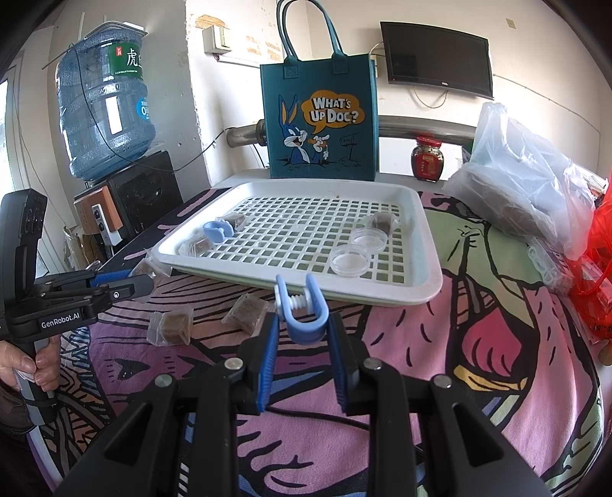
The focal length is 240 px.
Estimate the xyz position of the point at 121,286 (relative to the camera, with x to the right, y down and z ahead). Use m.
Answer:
(-0.147, 0.023, 0.147)

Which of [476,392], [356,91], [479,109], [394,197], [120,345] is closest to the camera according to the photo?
[476,392]

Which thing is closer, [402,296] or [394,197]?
[402,296]

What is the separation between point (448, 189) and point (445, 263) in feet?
0.764

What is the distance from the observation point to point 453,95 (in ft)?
3.359

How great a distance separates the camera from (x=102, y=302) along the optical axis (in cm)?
12.3

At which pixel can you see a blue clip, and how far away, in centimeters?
(302,306), 12.5 centimeters

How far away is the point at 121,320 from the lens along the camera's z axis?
0.666 feet

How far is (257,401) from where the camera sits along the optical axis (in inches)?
2.52

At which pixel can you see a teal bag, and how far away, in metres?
(319, 115), 0.454 metres

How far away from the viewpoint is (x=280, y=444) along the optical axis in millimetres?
110

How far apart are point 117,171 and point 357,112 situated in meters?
0.553

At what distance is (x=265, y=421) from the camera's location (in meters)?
0.124

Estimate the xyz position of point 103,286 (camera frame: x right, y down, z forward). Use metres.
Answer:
(-0.156, 0.022, 0.133)

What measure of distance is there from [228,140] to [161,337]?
2.032 feet

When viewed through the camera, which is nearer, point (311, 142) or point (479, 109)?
point (311, 142)

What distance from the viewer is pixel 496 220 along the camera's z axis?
0.271m

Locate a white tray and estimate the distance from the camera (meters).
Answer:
(428,283), 0.164 meters

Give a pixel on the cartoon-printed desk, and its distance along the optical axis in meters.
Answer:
[440, 344], 0.154 meters

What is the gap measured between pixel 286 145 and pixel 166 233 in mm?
334

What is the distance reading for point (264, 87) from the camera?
0.425 metres
